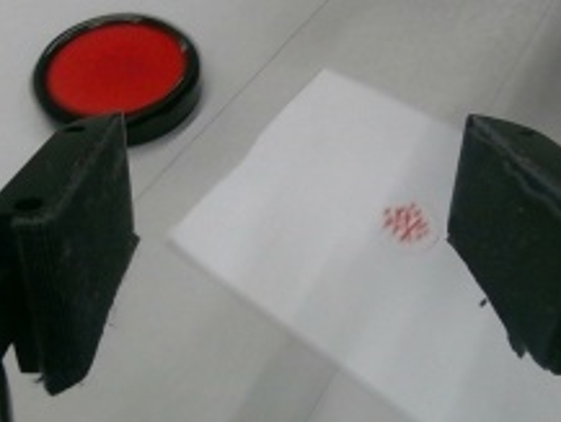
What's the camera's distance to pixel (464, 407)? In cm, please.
16.6
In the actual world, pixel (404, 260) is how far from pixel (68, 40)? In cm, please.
16.5
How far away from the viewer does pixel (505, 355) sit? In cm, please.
17.5
